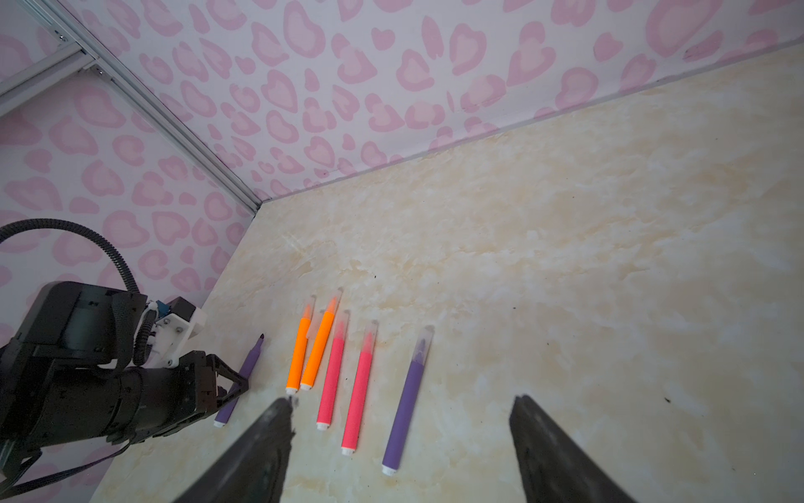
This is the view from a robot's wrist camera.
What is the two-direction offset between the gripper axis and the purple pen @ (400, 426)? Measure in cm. 0.3 cm to the right and 18.4 cm down
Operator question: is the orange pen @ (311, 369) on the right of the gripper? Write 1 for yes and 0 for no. 0
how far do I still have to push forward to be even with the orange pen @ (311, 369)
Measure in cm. about 20.3 cm
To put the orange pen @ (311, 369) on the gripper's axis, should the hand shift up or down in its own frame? down
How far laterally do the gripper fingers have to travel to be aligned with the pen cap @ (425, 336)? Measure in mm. 33 mm to the right
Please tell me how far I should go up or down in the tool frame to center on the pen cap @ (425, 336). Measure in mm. 140 mm down
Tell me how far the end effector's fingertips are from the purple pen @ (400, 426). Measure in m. about 0.218 m
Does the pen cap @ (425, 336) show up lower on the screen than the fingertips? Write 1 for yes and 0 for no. 0
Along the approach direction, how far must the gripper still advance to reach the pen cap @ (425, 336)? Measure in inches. about 7.4 in
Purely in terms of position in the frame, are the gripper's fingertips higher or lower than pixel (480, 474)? higher
